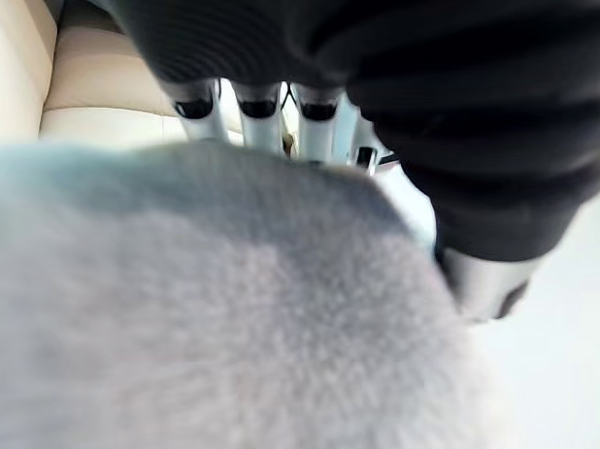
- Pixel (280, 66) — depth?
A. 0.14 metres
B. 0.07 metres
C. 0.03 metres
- B
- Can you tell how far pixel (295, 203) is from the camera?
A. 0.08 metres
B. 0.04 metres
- A
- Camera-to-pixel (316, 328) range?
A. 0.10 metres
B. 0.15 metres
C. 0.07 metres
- C
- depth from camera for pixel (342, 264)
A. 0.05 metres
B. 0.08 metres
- B
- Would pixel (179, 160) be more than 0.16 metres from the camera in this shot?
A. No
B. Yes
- A
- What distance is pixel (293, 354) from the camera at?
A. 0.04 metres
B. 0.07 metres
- B
